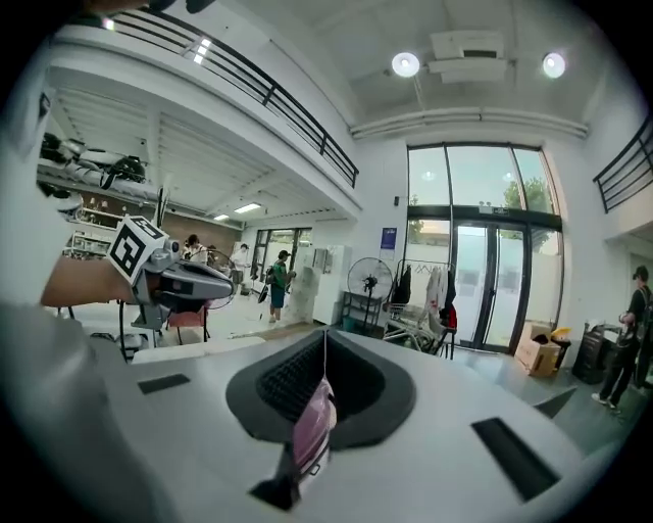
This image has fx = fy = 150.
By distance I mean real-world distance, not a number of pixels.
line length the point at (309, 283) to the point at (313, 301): 0.43 m
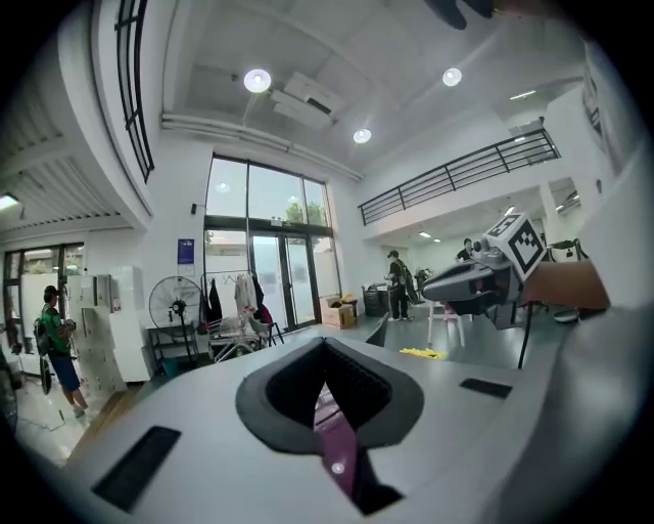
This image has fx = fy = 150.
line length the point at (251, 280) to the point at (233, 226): 1.32 m
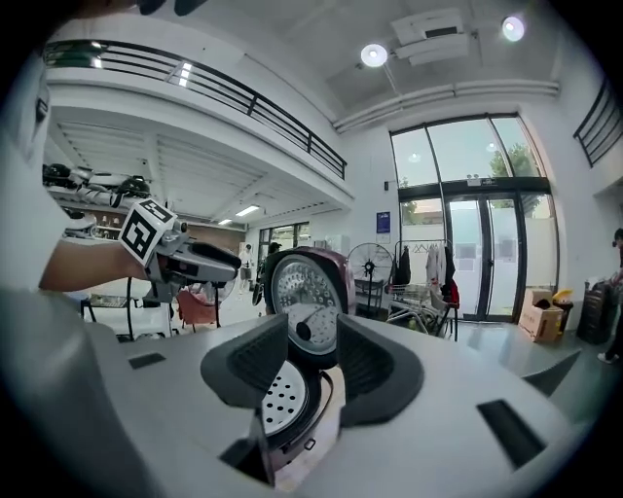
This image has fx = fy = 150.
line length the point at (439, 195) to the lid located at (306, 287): 3.44 m
